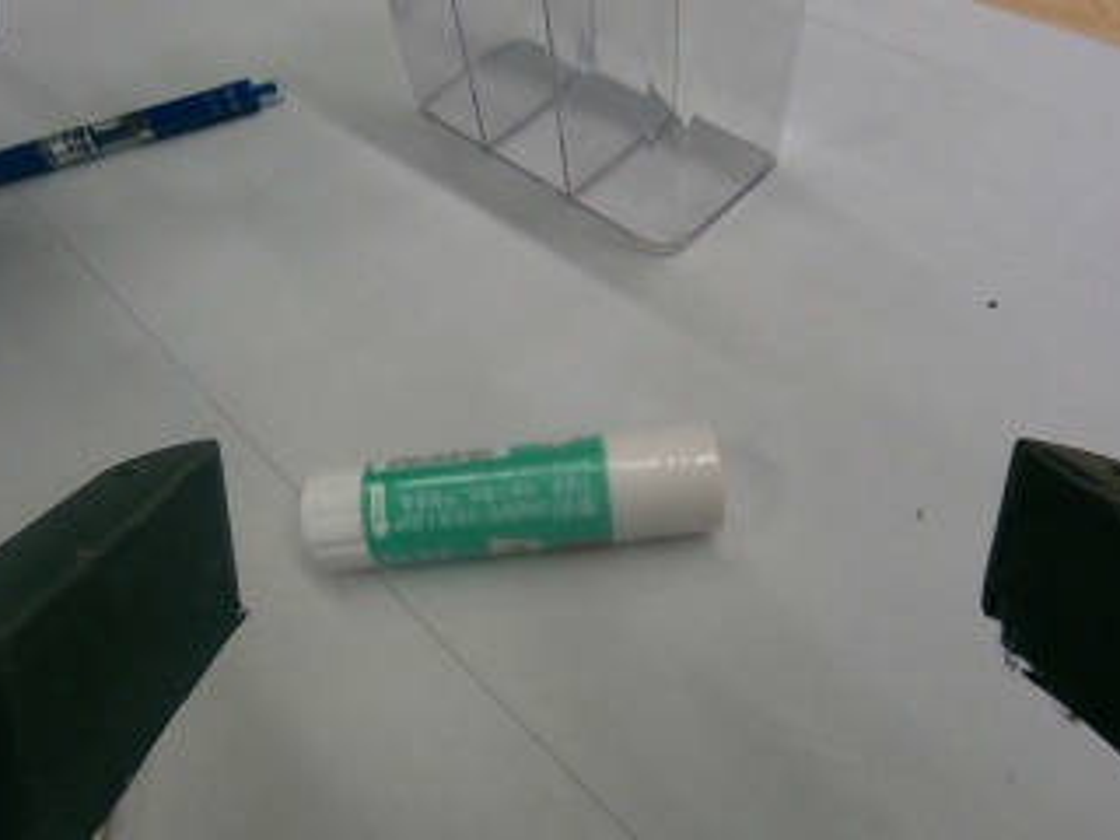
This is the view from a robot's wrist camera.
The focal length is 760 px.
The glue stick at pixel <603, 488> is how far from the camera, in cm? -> 17
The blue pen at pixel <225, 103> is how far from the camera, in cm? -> 30
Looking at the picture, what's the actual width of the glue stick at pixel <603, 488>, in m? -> 0.02
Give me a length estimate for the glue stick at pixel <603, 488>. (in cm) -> 10
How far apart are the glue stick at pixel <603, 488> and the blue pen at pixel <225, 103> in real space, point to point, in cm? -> 23
